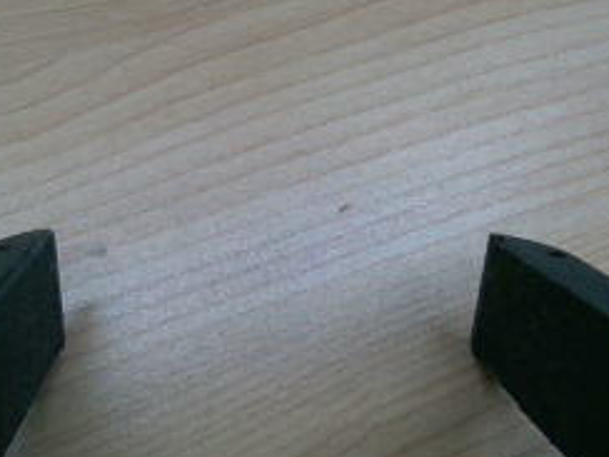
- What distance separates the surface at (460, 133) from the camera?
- It's roughly 0.141 m from the lens.
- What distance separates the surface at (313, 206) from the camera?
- It's roughly 0.124 m from the lens.
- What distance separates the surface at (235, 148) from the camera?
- It's roughly 0.129 m from the lens.
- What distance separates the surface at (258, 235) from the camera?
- It's roughly 0.118 m from the lens.
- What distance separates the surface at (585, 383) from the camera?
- It's roughly 0.091 m from the lens.
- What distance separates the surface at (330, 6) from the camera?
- It's roughly 0.161 m from the lens.
